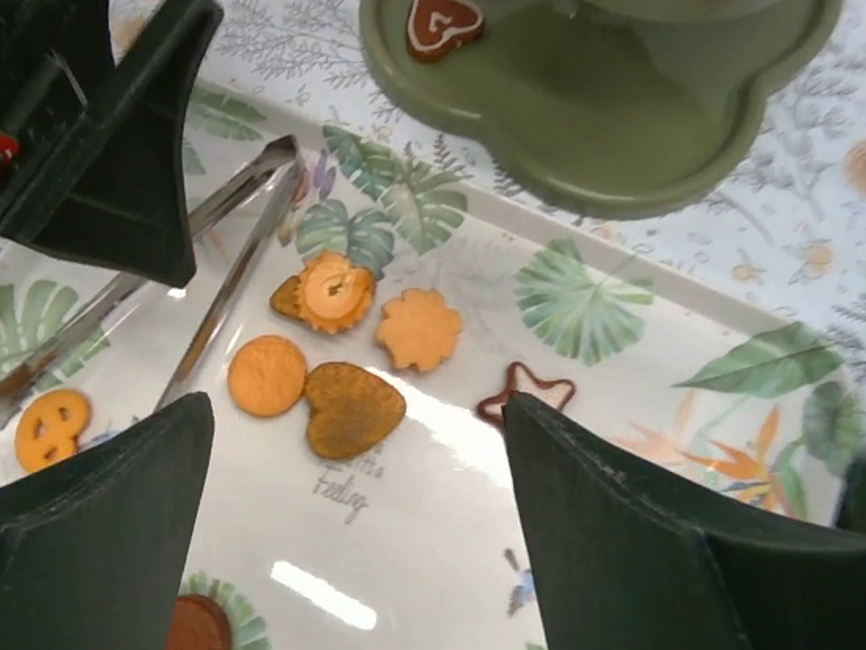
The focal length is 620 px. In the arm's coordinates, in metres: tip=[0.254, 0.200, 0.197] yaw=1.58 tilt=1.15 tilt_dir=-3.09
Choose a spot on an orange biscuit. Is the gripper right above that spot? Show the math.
Orange biscuit: pixel (270, 364)
Going straight down, the gripper lands at: (392, 459)
Error right in the picture ≈ -0.064 m
Error up in the picture ≈ 0.049 m
Picture right, in the arm's axes = (cos(yaw), sin(yaw)) = (cos(1.58), sin(1.58)) = (-0.009, 1.000)
Picture up, in the arm's axes = (-sin(yaw), cos(yaw)) = (-1.000, -0.009)
Move = error right × picture right + error up × picture up = -0.064 × (-0.009, 1.000) + 0.049 × (-1.000, -0.009) = (-0.048, -0.064) m
Goal = tip + move = (0.254, 0.200) + (-0.048, -0.064) = (0.206, 0.136) m
Distance to move = √((-0.048)² + (-0.064)²) = 0.080 m
Lined up (within 0.02 m)? 0.080 ≥ 0.02, so no
